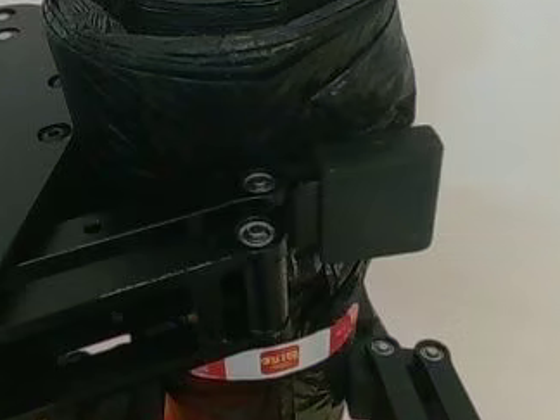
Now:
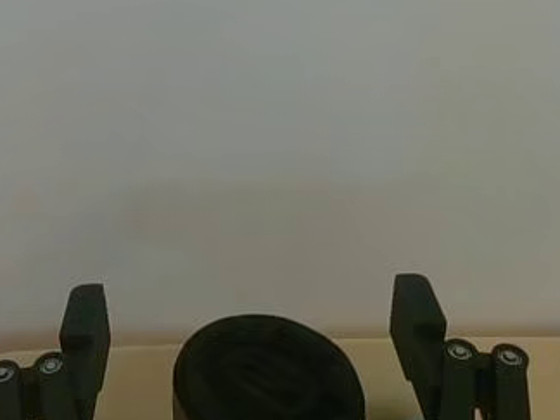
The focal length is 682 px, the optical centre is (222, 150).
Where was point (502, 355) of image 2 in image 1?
on the gripper
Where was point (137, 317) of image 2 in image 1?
out of view
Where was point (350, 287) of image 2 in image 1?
out of view
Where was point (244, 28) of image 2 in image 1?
out of view
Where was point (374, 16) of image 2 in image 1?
out of view
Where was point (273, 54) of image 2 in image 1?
out of view
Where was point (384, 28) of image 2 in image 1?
out of view
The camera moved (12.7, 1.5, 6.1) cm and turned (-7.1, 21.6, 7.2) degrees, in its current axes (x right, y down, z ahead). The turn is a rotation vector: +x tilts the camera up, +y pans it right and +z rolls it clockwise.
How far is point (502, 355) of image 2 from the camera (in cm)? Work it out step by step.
Match in image 1: it moves with the camera, so can't triangulate
Depth by eye ~ 14.8 cm
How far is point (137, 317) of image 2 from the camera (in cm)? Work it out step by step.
Match in image 1: out of view, so can't triangulate
Depth by eye ~ 28.9 cm
